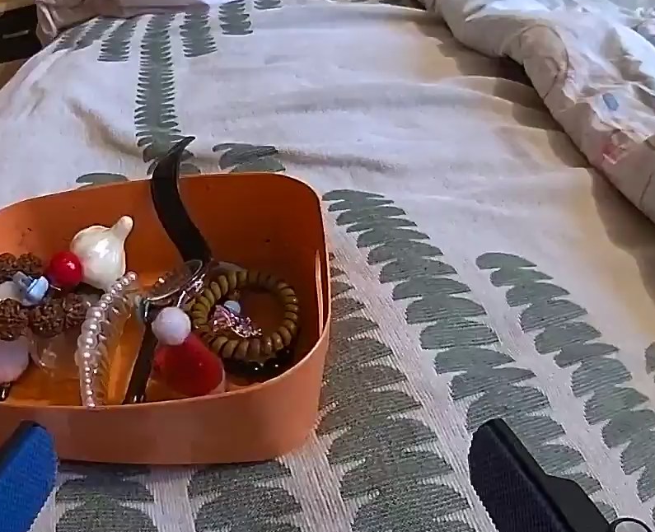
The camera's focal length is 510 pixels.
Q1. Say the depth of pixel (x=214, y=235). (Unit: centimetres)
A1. About 29.3 cm

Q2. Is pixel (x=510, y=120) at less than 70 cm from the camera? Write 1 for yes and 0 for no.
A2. 1

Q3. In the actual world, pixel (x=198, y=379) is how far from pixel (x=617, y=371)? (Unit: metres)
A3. About 0.222 m

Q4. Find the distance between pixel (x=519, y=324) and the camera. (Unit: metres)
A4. About 0.268 m

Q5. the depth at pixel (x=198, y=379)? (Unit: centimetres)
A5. About 21.5 cm

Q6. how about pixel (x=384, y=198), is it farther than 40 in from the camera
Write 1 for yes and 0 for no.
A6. 0

